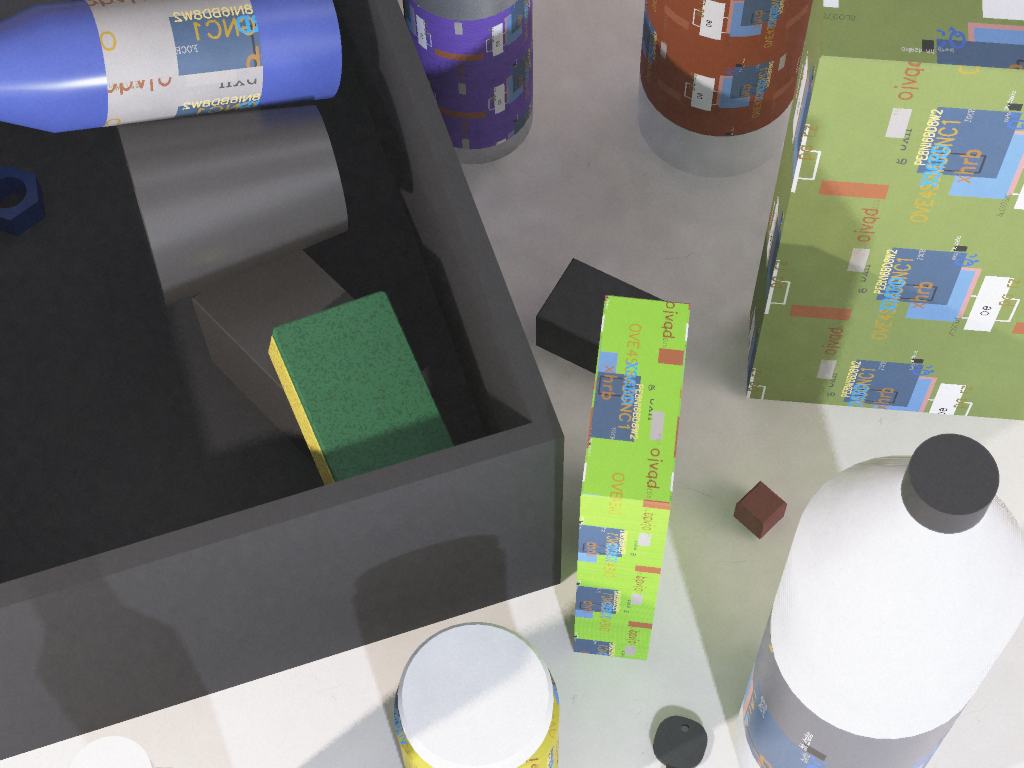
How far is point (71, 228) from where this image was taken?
1.03 metres

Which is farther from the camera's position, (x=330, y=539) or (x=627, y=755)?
(x=627, y=755)

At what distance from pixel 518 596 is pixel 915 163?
0.30 m

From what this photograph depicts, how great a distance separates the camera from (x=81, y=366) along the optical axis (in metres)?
0.99

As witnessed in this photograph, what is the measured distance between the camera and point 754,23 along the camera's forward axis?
0.92 meters

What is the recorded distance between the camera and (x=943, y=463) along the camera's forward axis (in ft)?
2.03

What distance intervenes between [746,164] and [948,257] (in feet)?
0.72

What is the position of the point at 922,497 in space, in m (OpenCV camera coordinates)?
(0.136, 0.038, 0.612)

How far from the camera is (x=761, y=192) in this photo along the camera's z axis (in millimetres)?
1038

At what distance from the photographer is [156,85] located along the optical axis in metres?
0.87

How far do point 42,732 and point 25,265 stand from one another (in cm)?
27.4

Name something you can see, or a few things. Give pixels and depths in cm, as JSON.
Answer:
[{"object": "sponge", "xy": [357, 388], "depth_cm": 87.5}, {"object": "cup", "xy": [232, 192], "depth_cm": 87.5}]

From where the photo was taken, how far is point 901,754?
75.7 cm

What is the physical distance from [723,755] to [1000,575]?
0.27 meters

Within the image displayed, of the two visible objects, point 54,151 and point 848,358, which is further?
point 54,151

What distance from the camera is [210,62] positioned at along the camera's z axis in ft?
2.87

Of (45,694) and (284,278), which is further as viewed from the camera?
(284,278)

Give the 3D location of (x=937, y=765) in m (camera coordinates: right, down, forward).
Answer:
(0.204, 0.183, 0.886)
